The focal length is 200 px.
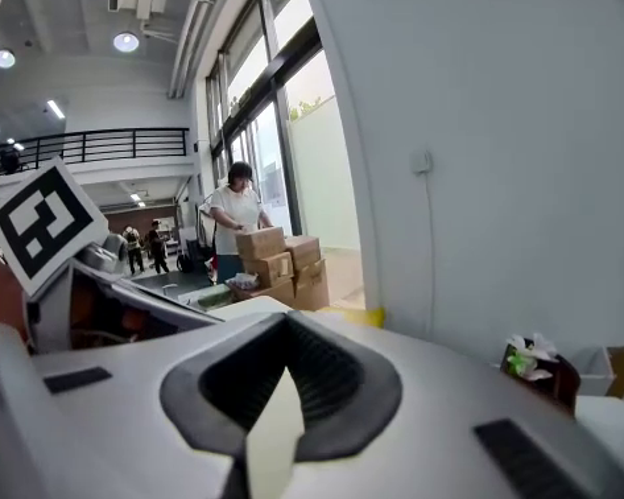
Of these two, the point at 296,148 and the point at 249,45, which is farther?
the point at 249,45

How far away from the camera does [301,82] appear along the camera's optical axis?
4.854 feet

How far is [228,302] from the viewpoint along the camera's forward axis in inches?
48.76

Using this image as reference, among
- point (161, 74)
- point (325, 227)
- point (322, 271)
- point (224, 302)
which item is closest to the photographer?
point (224, 302)

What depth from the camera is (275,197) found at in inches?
84.86

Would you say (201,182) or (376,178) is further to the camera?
(201,182)

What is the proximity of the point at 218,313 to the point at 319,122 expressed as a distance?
61.79 inches

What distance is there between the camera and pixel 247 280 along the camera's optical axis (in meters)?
1.185

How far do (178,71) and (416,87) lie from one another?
5.184m

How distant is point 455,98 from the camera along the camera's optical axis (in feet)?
1.814

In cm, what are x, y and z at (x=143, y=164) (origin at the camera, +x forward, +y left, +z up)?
(330.6, 383.5, 181.3)

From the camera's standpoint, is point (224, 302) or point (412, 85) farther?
point (224, 302)

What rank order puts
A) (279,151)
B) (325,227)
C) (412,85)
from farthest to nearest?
(279,151), (325,227), (412,85)

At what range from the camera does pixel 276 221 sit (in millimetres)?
2260

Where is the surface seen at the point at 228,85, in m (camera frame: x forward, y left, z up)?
(2.664, 1.466, 2.963)

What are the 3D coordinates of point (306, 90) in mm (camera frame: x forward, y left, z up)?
(1468, 11, 1435)

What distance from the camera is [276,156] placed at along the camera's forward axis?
198.0cm

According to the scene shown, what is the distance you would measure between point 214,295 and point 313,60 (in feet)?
6.818

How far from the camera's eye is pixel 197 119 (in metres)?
3.185

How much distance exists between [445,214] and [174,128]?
18.614ft

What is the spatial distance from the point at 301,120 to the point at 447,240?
1.576 m

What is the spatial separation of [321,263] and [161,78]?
6111 millimetres

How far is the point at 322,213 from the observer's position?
5.643ft
